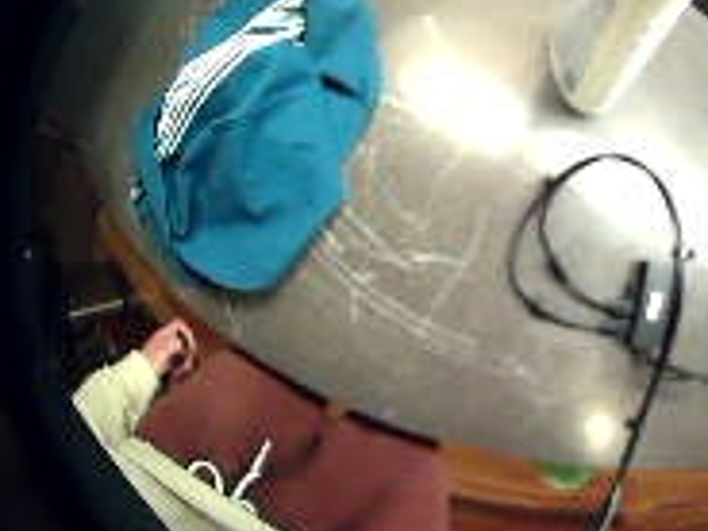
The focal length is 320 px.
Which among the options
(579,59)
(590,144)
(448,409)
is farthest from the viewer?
(448,409)

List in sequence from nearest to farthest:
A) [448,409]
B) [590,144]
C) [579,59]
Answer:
1. [579,59]
2. [590,144]
3. [448,409]

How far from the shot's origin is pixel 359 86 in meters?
0.26

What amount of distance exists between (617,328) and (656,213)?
0.389 ft

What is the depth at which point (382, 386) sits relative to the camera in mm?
286

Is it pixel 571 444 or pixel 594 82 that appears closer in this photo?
pixel 594 82

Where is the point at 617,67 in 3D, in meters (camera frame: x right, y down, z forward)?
(0.170, -0.139, 0.130)

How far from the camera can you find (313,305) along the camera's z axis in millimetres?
303

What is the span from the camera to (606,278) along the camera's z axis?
0.694ft

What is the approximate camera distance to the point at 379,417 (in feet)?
0.95

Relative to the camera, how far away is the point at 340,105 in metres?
0.27

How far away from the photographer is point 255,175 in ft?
0.93

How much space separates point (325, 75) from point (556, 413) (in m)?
0.38

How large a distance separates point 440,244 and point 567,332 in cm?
13.7

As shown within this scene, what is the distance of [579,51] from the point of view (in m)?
0.15

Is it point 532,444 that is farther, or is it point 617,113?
point 532,444

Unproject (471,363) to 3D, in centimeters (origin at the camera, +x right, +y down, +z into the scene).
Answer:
(9.4, 8.8, 25.8)

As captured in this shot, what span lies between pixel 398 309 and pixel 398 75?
214 millimetres

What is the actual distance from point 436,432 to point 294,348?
0.504 feet

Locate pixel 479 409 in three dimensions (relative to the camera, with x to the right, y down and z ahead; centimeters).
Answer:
(9.9, 13.6, 25.9)

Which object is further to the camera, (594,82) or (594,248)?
(594,248)

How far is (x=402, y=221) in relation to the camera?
0.27 meters

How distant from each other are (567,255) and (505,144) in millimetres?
113
